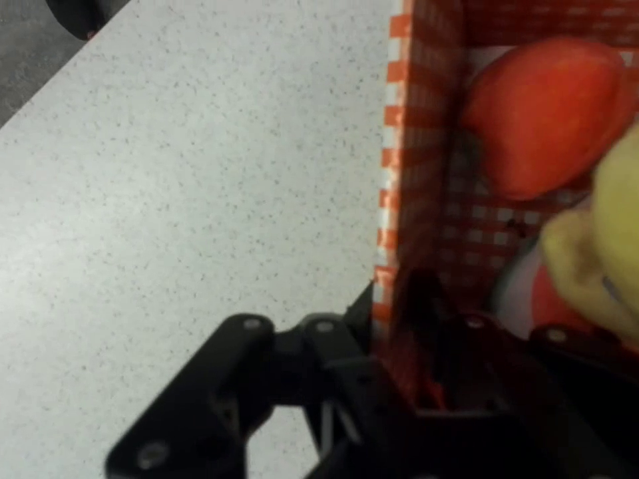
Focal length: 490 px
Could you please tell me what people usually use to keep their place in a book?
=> A bookmark.
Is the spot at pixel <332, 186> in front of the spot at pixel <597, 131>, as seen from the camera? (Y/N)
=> N
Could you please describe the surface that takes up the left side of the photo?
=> It is a pale, speckled surface with small dark flecks.
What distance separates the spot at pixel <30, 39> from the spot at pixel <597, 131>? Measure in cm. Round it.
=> 125
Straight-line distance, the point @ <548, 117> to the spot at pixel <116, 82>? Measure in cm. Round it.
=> 21
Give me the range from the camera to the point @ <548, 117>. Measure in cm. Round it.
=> 17
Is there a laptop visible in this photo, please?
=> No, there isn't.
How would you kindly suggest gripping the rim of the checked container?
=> Gently, so the thin wall doesn't bend.
